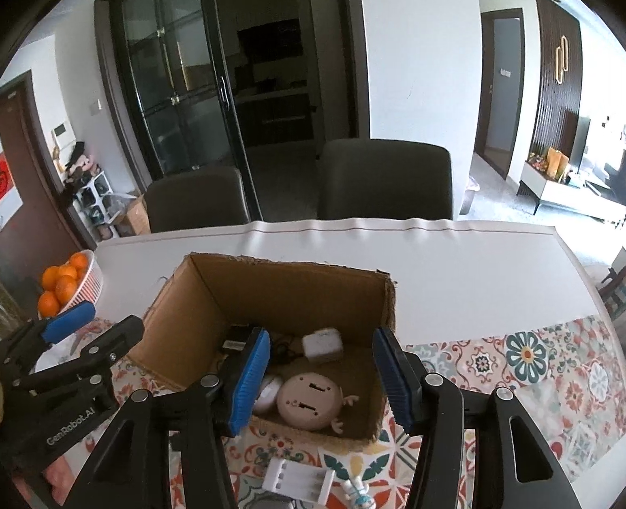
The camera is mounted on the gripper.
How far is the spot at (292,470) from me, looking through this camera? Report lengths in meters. 0.21 m
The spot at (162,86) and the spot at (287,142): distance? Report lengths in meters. 2.14 m
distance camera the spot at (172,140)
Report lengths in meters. 1.35 m
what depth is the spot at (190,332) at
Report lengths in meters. 0.28 m
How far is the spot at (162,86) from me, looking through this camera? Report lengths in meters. 1.07 m
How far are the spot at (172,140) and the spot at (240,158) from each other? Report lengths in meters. 0.52 m
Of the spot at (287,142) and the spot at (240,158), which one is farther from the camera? the spot at (287,142)
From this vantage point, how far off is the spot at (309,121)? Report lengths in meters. 2.85 m
